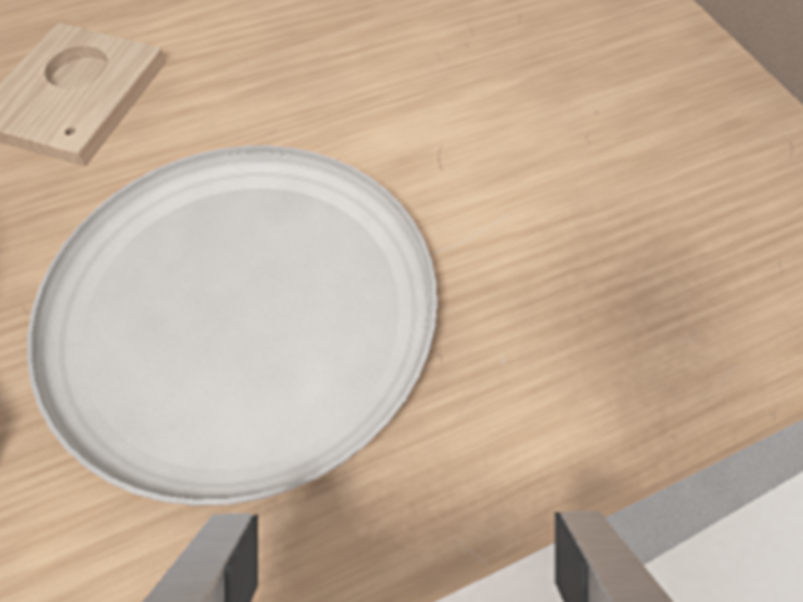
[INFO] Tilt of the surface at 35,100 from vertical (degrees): 90
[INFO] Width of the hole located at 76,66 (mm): 26
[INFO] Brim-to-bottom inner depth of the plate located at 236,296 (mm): 11
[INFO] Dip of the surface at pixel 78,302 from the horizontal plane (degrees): 21
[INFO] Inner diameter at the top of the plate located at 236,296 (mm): 129
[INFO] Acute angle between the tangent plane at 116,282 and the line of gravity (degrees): 90
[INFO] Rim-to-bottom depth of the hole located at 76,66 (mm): 6
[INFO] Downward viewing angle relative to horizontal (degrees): 61
